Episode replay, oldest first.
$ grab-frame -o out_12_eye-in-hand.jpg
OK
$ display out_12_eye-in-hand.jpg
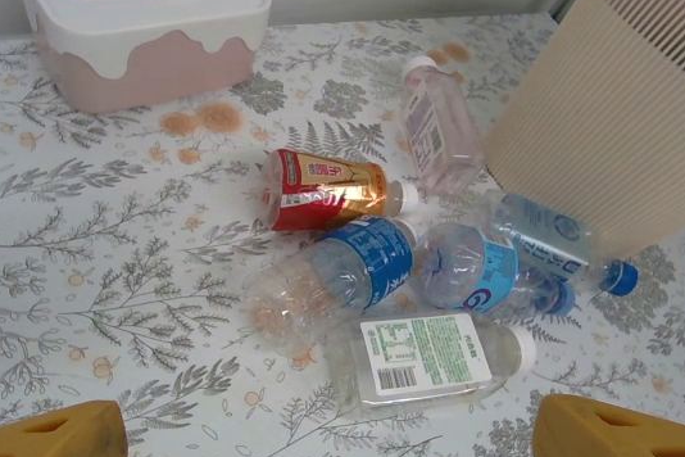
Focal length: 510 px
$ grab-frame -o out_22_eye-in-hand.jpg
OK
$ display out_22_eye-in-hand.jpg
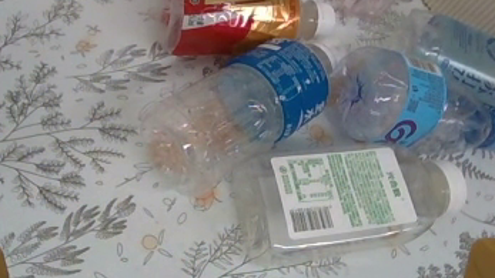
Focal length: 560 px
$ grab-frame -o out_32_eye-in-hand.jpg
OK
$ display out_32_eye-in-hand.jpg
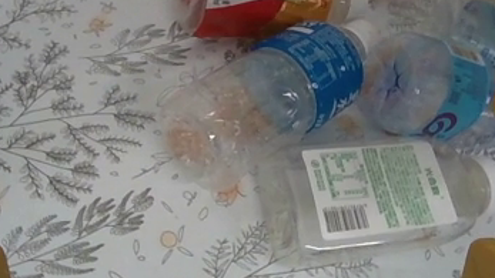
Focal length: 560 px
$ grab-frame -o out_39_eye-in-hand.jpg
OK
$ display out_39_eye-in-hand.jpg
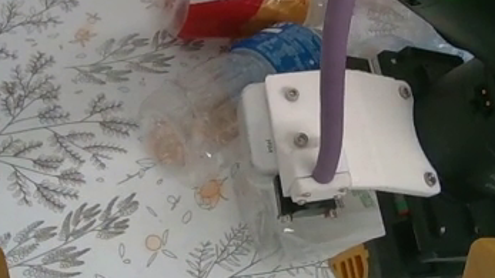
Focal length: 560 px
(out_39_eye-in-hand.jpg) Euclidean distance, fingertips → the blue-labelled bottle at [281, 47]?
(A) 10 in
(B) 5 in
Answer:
(A)
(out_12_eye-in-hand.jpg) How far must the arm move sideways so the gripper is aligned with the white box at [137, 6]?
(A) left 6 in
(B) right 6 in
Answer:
(A)
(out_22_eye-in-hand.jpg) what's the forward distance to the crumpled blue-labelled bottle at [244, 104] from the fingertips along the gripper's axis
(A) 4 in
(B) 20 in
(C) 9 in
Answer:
(C)
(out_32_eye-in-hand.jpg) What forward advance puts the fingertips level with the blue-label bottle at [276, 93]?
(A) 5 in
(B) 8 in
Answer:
(B)
